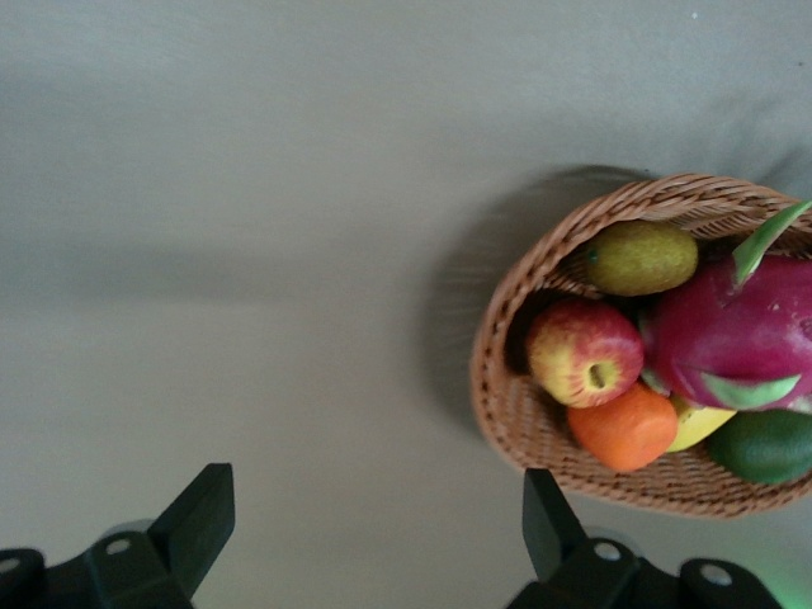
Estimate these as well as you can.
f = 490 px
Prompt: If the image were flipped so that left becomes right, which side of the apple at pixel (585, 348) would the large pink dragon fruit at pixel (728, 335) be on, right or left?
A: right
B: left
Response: B: left

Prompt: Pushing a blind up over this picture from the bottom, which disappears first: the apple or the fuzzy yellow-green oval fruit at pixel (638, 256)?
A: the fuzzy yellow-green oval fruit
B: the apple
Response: B: the apple

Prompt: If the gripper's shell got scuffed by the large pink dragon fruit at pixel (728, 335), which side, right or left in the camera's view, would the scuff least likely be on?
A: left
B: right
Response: A: left

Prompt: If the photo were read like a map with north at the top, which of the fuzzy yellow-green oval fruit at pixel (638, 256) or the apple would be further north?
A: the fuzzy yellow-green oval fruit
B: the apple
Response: A: the fuzzy yellow-green oval fruit

